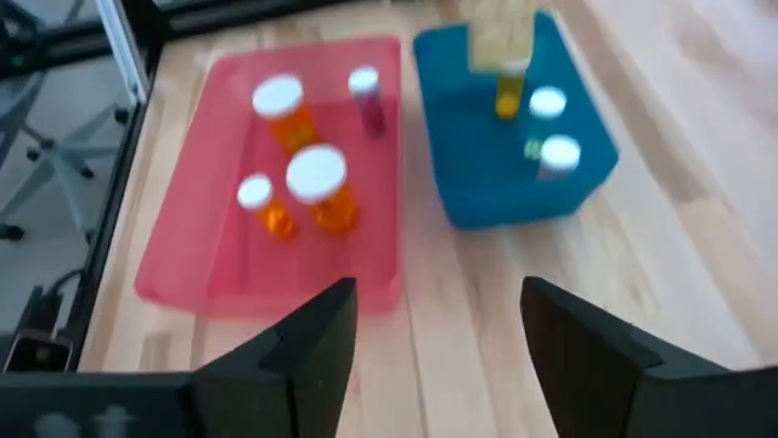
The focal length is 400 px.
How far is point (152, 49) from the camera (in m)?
0.523
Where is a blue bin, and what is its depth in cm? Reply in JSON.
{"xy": [479, 145], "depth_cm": 37.6}
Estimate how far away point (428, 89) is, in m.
0.416
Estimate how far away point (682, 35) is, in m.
0.411
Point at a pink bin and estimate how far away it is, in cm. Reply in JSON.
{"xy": [231, 231], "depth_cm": 36.1}
